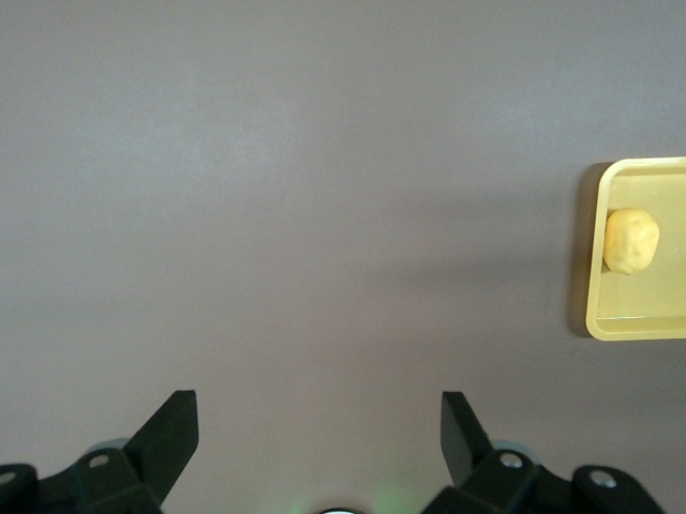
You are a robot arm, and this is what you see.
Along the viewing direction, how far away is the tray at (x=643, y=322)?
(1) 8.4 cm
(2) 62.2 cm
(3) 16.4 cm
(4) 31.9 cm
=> (2)
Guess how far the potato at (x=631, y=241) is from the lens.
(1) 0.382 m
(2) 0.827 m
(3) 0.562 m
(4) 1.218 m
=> (3)
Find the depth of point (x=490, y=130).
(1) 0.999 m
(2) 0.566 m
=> (2)
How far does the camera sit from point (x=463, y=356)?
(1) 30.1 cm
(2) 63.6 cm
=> (2)
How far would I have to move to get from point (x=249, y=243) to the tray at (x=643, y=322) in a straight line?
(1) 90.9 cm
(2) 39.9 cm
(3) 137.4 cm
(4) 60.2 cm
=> (4)
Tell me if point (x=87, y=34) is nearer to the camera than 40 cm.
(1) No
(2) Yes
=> (1)
